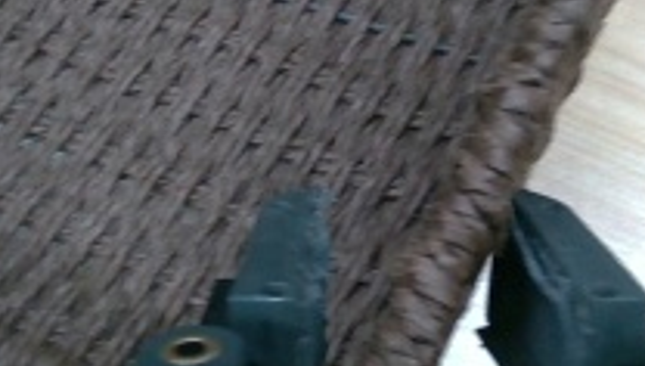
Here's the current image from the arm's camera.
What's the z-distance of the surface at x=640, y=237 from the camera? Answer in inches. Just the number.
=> 7.6
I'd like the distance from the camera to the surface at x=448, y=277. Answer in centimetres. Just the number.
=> 8.1
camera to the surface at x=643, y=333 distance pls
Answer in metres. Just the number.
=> 0.070
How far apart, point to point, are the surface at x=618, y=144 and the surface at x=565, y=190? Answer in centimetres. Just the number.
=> 2.3
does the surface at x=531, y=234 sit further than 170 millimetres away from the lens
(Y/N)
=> N
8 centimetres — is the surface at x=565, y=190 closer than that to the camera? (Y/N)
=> N
